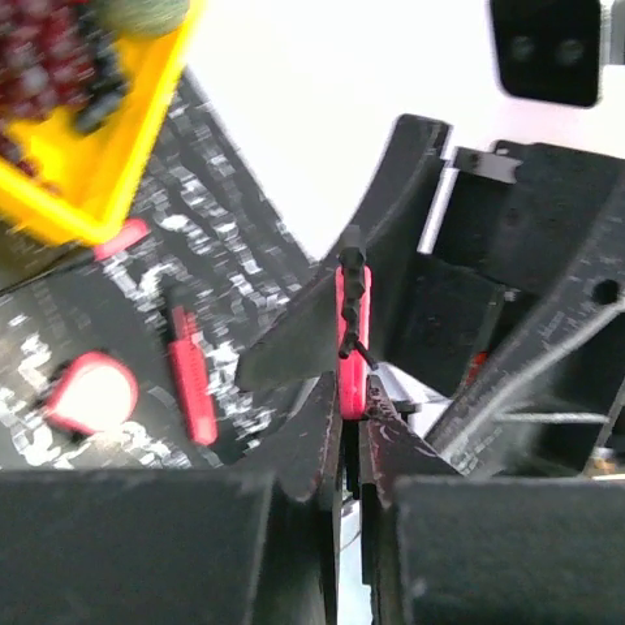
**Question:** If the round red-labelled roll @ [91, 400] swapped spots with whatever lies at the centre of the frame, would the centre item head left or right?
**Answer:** Left.

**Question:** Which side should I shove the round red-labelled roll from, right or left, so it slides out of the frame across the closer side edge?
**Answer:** Right.

